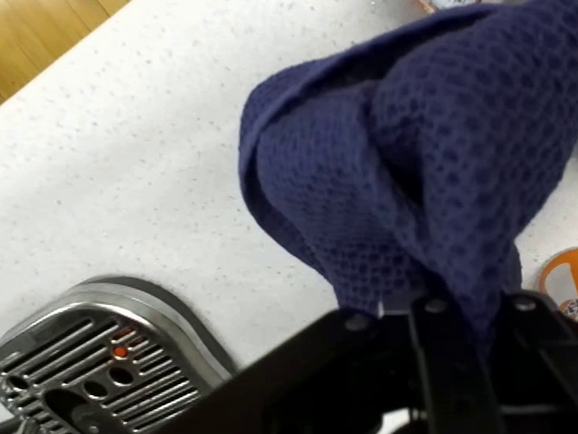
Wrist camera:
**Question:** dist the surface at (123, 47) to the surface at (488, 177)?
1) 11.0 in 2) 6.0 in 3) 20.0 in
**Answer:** 1)

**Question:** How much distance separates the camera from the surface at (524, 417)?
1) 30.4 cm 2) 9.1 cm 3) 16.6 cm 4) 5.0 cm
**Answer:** 2)

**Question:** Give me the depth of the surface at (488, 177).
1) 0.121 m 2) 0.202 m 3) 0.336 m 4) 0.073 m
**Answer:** 1)

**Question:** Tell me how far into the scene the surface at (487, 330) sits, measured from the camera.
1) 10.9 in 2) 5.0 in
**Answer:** 2)

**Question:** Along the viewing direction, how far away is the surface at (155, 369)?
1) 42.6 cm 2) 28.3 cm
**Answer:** 1)

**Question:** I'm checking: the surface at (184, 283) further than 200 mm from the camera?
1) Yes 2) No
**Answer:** 1)

